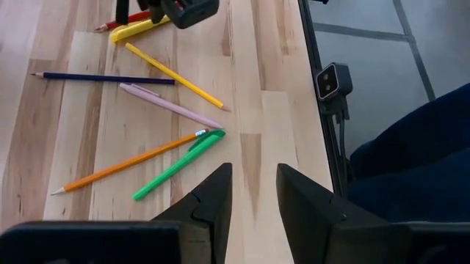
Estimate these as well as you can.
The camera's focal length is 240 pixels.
The lateral move that lines the hand up with the dark pencil near (49, 75) is 248 millimeters to the left.
The lateral and vertical move bringing the gripper in line with the pale pink pen near (133, 89) is 149 millimeters to the left and 4 millimeters up.
The orange pencil near (97, 176) is located 244 millimeters from the end effector's fingertips.
The off-center distance of the green pen near (211, 138) from the gripper centerline is 45 millimeters to the left.
Getting the fingertips onto the yellow pencil near (129, 46) requires moving 164 millimeters to the left, 58 millimeters up and 262 millimeters forward.
